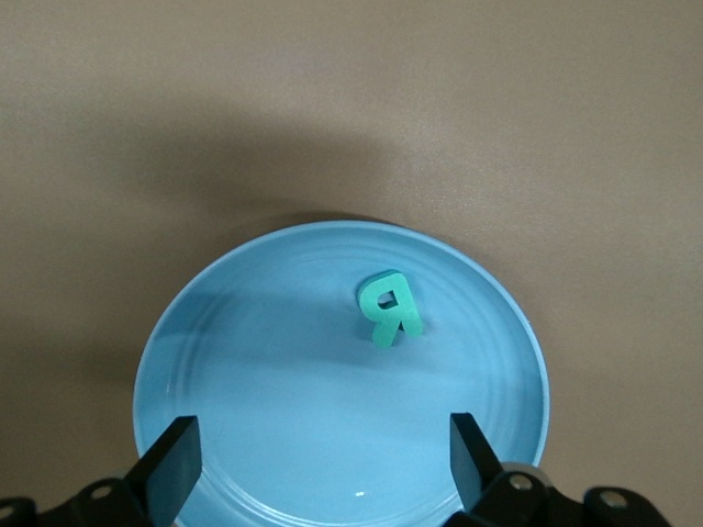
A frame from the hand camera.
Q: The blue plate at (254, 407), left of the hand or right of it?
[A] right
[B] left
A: [B] left
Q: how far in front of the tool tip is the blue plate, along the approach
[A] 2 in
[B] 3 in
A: [A] 2 in
